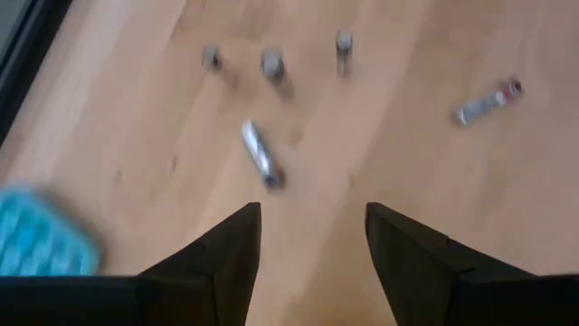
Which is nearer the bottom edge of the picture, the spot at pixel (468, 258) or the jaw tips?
the spot at pixel (468, 258)
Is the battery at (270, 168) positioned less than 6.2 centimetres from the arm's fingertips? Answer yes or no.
no
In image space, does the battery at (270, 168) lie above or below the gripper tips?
above
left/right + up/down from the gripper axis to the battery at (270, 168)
2.7 centimetres left and 2.1 centimetres down
